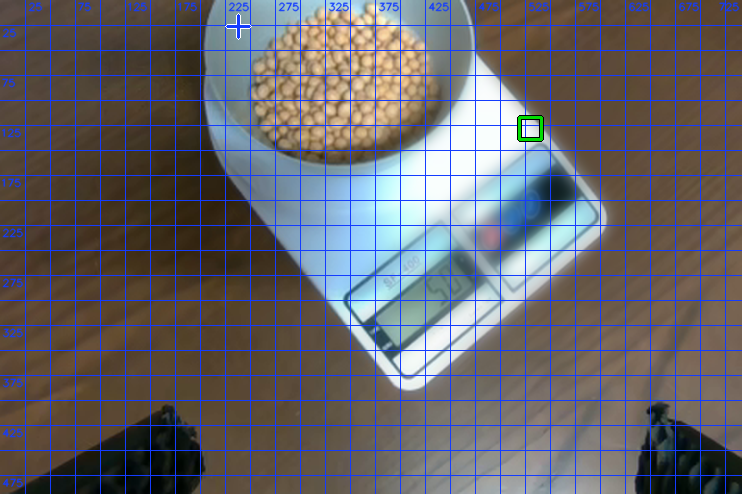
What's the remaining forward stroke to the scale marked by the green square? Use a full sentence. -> Depth-wise, along the approach, the scale marked by the green square lies in front of the fingers by 24.0cm.
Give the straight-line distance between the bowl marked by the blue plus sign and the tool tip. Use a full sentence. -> The distance separating the bowl marked by the blue plus sign from the fingertips is 23.0cm.
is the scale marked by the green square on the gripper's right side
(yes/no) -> Yes.
